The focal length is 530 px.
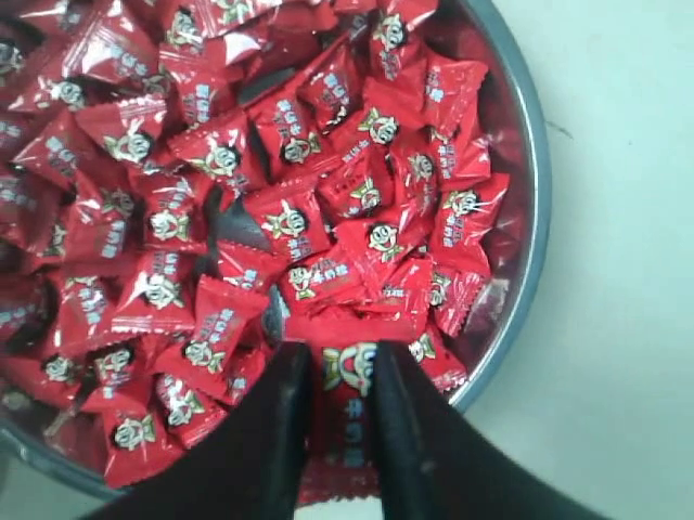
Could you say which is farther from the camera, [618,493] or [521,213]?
[618,493]

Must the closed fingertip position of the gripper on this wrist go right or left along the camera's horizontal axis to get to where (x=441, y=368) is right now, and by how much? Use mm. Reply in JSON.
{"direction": "right", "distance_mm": 40}

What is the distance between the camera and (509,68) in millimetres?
192

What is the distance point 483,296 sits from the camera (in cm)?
22.8

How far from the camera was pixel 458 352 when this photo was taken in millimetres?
227

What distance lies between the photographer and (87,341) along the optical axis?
0.208m

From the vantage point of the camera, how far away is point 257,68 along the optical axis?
194 millimetres

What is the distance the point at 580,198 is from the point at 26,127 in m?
0.230

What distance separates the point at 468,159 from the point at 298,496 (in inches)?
5.84

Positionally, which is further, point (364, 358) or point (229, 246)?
point (229, 246)

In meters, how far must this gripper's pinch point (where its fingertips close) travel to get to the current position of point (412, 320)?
0.110

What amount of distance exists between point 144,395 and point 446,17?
0.604ft

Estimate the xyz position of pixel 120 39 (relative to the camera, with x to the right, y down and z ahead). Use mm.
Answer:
(-75, -67, 181)

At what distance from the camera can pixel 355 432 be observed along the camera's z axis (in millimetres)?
108

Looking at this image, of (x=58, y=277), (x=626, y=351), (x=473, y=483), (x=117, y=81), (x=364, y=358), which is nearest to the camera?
(x=473, y=483)

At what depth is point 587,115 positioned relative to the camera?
240mm

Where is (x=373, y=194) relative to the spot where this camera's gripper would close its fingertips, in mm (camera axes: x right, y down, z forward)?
(12, -49, 91)

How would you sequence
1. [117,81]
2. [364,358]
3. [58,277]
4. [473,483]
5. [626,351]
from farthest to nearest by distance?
[626,351] → [58,277] → [117,81] → [364,358] → [473,483]

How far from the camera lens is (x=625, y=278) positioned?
262 millimetres

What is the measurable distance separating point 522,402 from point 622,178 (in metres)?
0.119

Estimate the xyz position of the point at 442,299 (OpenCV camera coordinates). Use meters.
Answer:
(0.042, 0.026, 0.227)

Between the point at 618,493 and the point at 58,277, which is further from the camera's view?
the point at 618,493

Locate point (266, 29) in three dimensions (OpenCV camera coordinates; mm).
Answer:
(-26, -70, 180)

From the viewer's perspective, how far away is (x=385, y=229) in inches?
8.67

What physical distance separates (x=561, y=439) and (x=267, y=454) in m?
0.249

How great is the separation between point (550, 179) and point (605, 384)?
0.131 meters

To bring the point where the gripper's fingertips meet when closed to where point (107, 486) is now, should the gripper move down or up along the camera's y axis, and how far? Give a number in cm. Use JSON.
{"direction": "down", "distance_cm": 6.1}
